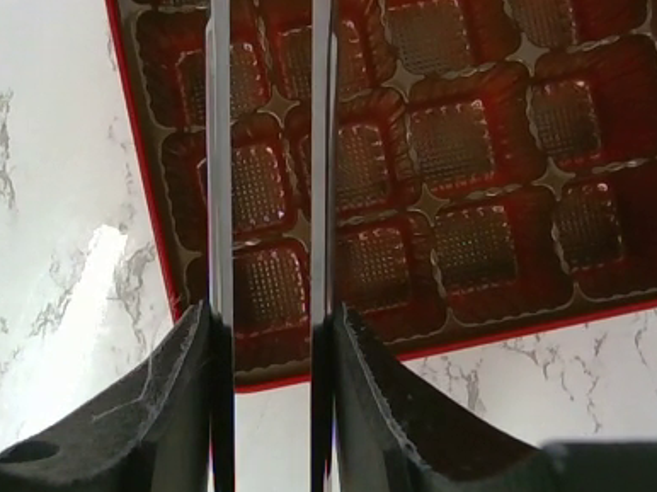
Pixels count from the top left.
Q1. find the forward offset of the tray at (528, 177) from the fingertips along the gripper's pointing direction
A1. 8.9 centimeters

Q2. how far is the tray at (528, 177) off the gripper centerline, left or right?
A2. 9.2 centimeters right

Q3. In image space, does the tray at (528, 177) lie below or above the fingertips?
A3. above

